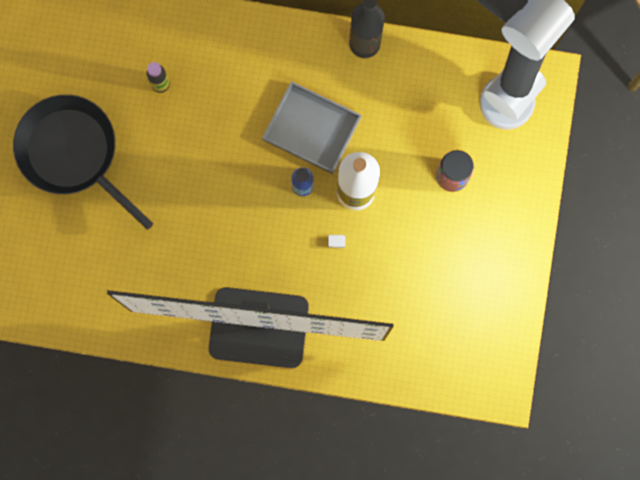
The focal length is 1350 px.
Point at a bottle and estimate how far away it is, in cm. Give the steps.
Location: (366, 29)
Opposite edges: (350, 27), (382, 30)
Size in the image = sqrt((382 - 350)**2 + (30 - 27)**2) = 32 px
Actual size ~ 7.2 cm
Depth = focal length * actual size / size in the image = 1350 * 7.2 / 32 = 303.8 cm
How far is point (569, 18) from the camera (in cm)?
262.6
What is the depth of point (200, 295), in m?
3.132
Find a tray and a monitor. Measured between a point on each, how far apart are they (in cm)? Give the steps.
Tray: at (311, 127), depth ~ 319.2 cm
Monitor: at (255, 324), depth ~ 299.3 cm
Offset across the image ~ 47.1 cm
Depth offset = 319.2 - 299.3 = 19.9 cm
Distance = sqrt(offset across the image**2 + depth offset**2) = sqrt(47.1**2 + 19.9**2) = 51.1 cm
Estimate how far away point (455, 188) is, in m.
3.119
